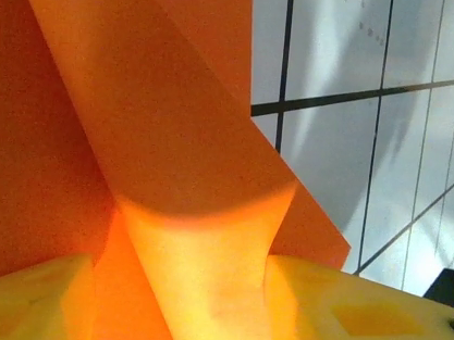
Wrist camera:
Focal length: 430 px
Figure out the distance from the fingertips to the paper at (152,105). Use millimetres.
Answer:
The gap is 41 mm.
